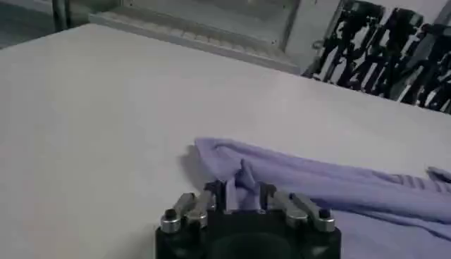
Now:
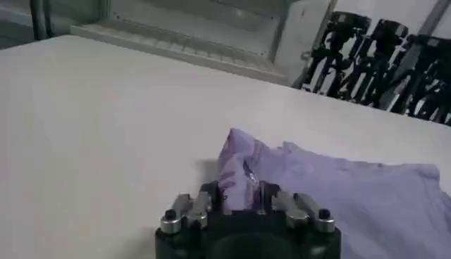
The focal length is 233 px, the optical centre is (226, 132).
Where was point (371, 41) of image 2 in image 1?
[384, 31]
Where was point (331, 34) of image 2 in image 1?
[344, 23]
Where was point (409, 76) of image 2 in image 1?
[421, 66]
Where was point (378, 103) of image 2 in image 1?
[389, 93]
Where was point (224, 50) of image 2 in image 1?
[235, 38]
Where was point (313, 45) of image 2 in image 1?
[325, 34]
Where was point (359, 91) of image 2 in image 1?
[369, 81]
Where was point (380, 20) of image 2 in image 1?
[395, 9]
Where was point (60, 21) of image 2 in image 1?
[79, 9]
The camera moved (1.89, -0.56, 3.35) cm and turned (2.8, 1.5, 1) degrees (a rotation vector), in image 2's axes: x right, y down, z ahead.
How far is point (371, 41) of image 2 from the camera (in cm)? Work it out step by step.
Match in image 1: (384, 31)
Lens distortion: small
With the camera's turn undone = (384, 31) rotated by (-2.8, -1.5, -1) degrees = (371, 43)
Parallax in y = 43 - 41 = 2 px, too small to triangulate
Depth by eye: about 113.0 cm
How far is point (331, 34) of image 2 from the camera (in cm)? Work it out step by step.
Match in image 1: (344, 23)
Lens distortion: small
With the camera's turn undone = (344, 23) rotated by (-2.8, -1.5, -1) degrees = (332, 36)
Parallax in y = 36 - 34 = 2 px, too small to triangulate
Depth by eye: about 117.4 cm
